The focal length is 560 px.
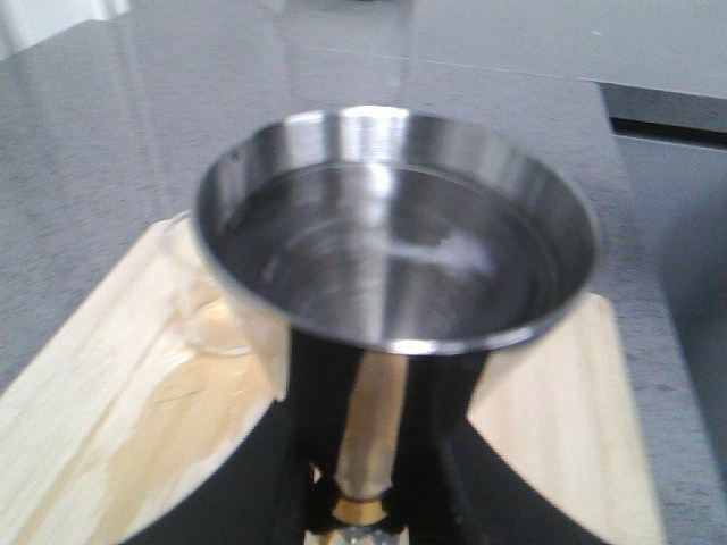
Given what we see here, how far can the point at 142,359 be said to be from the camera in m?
0.272

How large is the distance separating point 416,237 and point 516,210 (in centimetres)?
2.0

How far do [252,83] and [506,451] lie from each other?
47.2cm

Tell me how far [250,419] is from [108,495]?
6.0 centimetres

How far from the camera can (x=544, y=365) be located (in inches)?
11.21

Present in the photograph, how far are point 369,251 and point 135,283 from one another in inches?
9.53

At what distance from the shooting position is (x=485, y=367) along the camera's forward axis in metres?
0.062

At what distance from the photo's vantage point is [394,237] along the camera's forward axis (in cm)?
10.8

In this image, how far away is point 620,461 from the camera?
0.246 metres

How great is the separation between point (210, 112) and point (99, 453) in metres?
0.372

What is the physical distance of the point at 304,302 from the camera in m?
0.104

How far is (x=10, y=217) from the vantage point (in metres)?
0.384

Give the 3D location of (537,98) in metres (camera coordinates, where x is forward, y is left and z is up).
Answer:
(0.606, -0.187, 0.163)

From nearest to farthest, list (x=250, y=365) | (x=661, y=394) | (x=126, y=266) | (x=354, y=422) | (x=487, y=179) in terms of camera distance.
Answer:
1. (x=354, y=422)
2. (x=487, y=179)
3. (x=250, y=365)
4. (x=661, y=394)
5. (x=126, y=266)

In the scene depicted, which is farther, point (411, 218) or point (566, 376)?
point (566, 376)

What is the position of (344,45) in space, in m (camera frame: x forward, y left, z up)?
(0.707, 0.024, 0.257)

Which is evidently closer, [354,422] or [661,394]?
[354,422]

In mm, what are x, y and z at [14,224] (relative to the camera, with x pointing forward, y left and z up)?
(379, 234, 17)

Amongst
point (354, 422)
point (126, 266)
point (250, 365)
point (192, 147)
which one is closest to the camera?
point (354, 422)

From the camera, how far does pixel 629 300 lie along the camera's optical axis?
356 mm

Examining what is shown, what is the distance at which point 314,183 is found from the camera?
10.2 centimetres

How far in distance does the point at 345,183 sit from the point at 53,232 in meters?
0.337

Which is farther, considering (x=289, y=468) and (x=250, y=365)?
(x=250, y=365)
